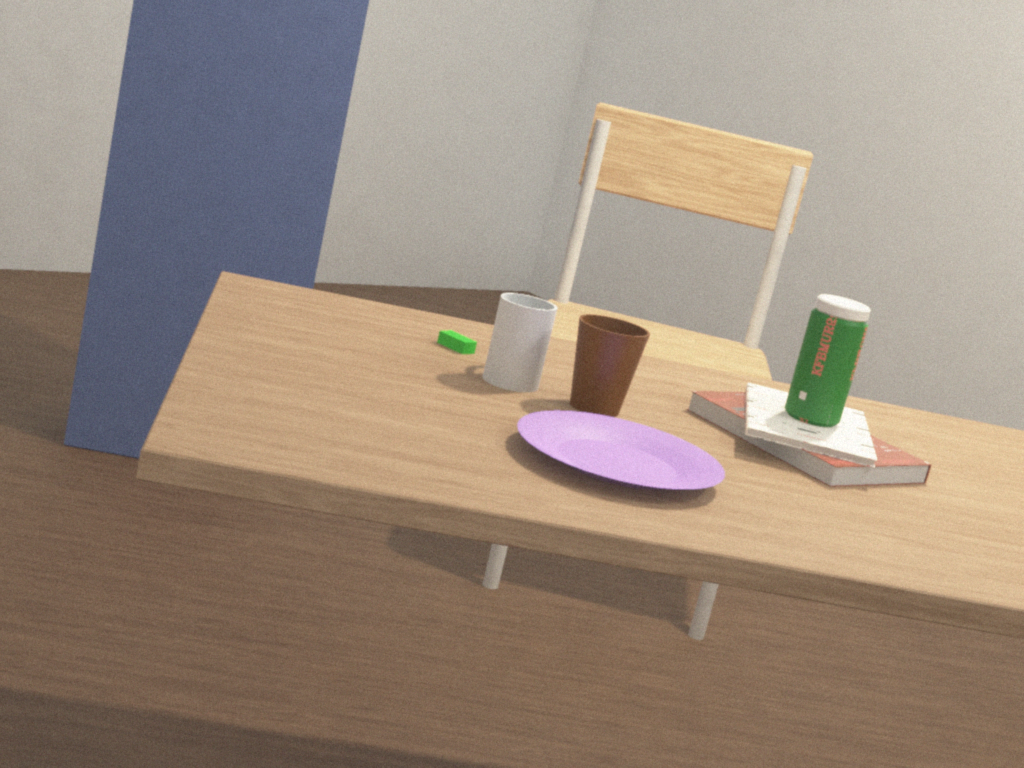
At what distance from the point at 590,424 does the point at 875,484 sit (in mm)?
344

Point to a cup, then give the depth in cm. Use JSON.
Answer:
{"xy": [605, 363], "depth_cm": 180.5}

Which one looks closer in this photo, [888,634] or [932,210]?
[888,634]

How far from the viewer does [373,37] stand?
4.659 meters

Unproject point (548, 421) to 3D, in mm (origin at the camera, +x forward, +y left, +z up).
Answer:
(1711, -39, -41)

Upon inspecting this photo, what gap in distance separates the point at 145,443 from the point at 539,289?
398.9 cm

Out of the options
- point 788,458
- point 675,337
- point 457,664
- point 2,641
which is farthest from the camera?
point 675,337

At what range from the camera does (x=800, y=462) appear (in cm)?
180.2

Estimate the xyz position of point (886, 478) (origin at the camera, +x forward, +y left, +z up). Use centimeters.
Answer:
(182.2, -43.1, -10.9)

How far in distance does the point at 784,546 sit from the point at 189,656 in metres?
1.122

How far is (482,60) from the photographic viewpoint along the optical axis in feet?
16.216

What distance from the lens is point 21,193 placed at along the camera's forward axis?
4136 mm

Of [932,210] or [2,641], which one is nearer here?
[2,641]

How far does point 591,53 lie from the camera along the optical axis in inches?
203.35

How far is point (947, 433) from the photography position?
2.137 m

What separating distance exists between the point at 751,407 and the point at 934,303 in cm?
246.4

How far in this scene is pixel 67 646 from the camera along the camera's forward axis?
7.496ft

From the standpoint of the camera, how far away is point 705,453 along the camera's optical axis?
1.712 metres

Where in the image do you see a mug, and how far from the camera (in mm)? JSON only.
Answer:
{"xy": [519, 342], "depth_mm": 1838}
